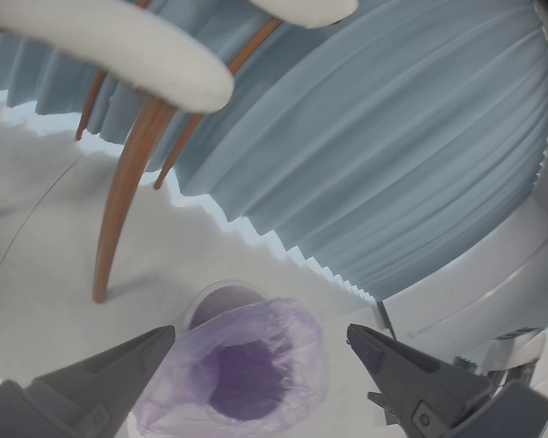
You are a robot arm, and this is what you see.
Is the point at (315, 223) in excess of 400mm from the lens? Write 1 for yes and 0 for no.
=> 1
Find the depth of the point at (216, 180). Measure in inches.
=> Around 26.5in.
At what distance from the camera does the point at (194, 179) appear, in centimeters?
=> It's 57.8cm away.
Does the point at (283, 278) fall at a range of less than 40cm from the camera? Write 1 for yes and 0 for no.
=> 0
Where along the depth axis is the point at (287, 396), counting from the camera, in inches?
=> About 8.1in.
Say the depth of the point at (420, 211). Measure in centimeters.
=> About 95.8cm from the camera.
